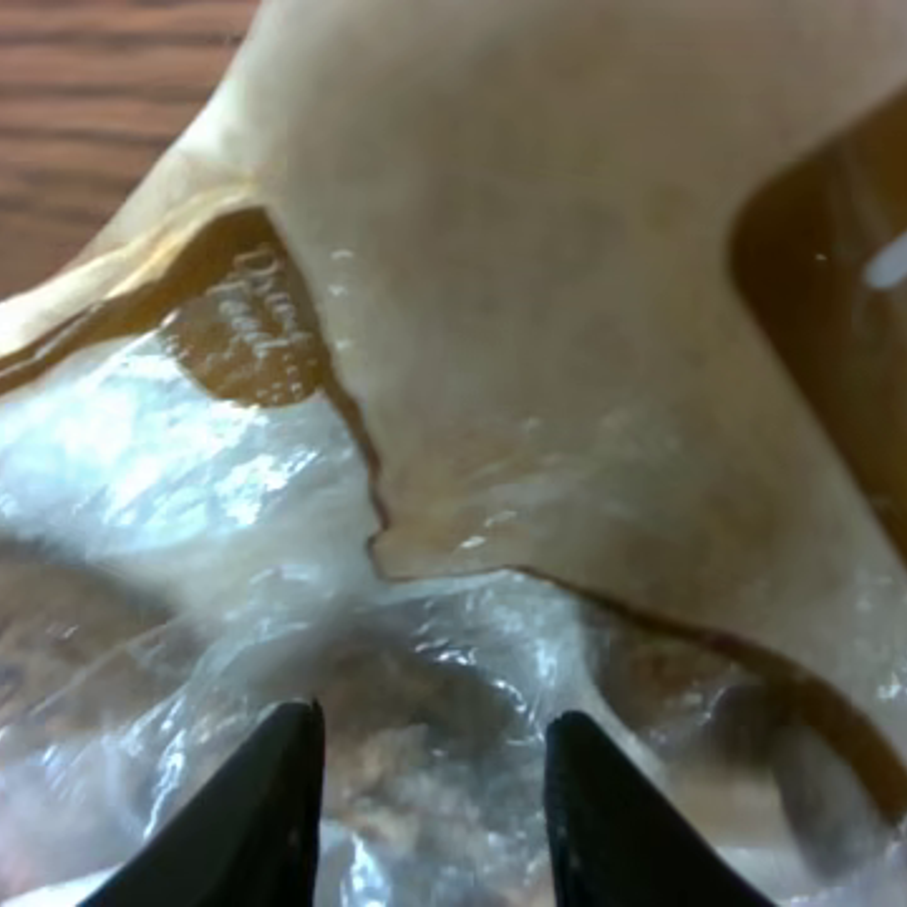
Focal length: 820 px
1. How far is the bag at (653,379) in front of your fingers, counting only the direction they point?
about 1.4 cm
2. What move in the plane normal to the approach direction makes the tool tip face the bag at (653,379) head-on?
right: 2.4 cm; up: 4.1 cm
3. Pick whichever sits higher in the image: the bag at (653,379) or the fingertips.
the bag at (653,379)
